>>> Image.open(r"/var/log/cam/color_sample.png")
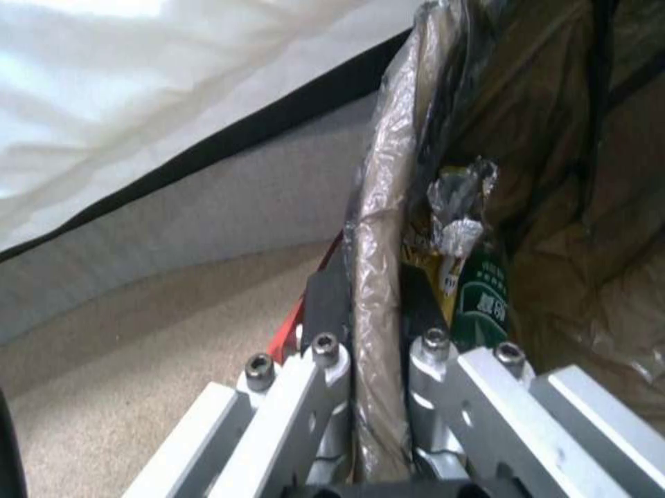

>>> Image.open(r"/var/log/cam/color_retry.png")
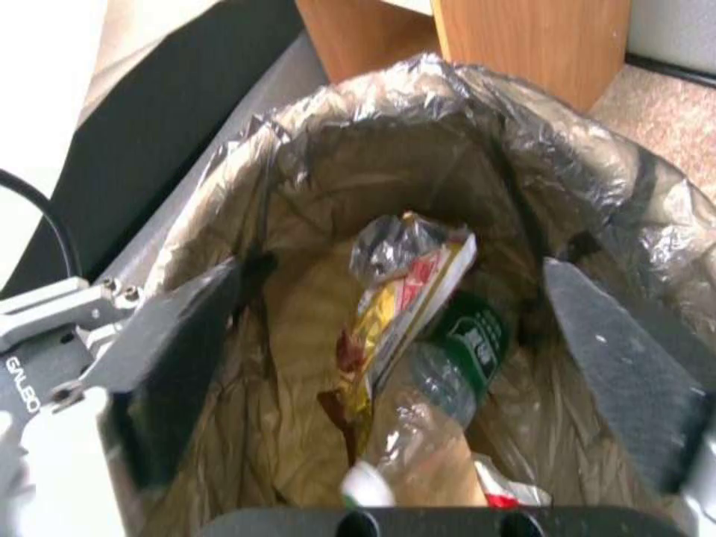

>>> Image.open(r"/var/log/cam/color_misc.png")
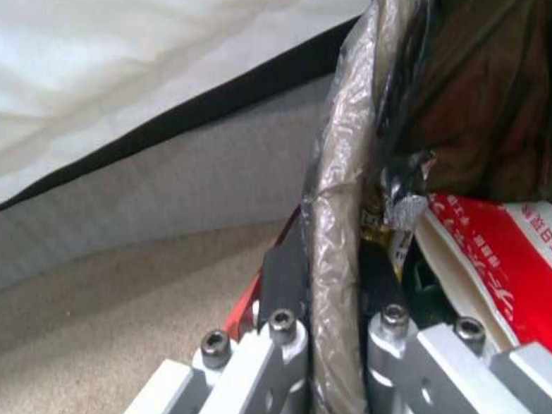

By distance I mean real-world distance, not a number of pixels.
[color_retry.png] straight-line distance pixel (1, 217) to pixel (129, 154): 5.4 in.
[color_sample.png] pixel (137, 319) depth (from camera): 20.8 in.
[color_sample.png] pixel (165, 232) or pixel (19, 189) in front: Pixel (19, 189).
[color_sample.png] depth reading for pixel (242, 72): 10.5 in.
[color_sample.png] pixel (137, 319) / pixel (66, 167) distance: 12.4 in.
